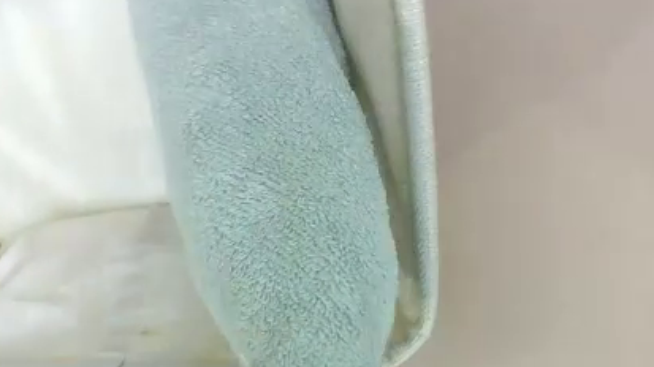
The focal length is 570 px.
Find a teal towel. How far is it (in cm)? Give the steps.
Location: (276, 185)
Endpoints: (191, 260), (387, 211)
Size in the image = √((387 - 191)² + (260 - 211)²) = 202 px
Physical size ≈ 5.2 cm
Distance from the camera = focal length · physical size / size in the image = 570 · 5.2 / 202 = 14.7 cm
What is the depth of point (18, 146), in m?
0.310
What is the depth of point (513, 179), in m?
0.327
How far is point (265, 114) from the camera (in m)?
0.149
